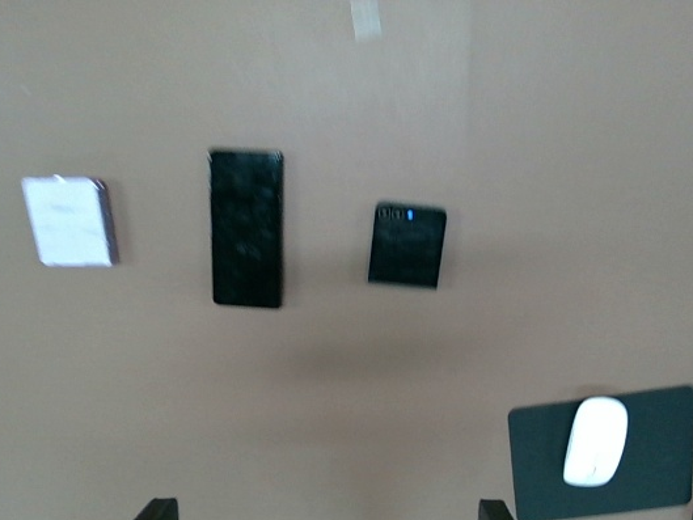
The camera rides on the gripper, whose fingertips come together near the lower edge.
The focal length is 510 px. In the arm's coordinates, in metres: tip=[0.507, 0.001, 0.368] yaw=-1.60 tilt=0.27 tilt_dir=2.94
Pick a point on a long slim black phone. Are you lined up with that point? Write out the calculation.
Long slim black phone: at (246, 228)
Going straight down, the gripper lands at: (367, 252)
Error right in the picture ~ -0.119 m
Error up in the picture ~ 0.028 m
Picture right, in the arm's axes = (cos(yaw), sin(yaw)) = (cos(-1.60), sin(-1.60)) = (-0.029, -1.000)
Picture up, in the arm's axes = (-sin(yaw), cos(yaw)) = (1.000, -0.029)
Move = error right * picture right + error up * picture up = -0.119 * (-0.029, -1.000) + 0.028 * (1.000, -0.029) = (0.031, 0.118) m
New position = tip + move = (0.507, 0.001) + (0.031, 0.118) = (0.538, 0.119) m
Length of the move = sqrt(0.031**2 + 0.118**2) = 0.122 m
Lined up (within 0.02 m)? 0.122 >= 0.02, so no
